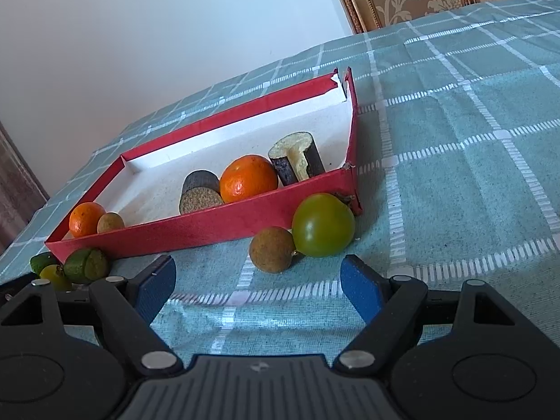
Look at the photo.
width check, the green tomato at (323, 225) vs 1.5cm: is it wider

yep

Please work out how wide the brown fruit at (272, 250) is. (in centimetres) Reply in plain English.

The brown fruit at (272, 250) measures 2.7cm across.

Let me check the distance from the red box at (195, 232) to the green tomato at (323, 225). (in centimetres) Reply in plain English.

A straight line from the red box at (195, 232) to the green tomato at (323, 225) would be 10.3cm long.

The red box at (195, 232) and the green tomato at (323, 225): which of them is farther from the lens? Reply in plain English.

Looking at the red box at (195, 232) and the green tomato at (323, 225), the one further back is the red box.

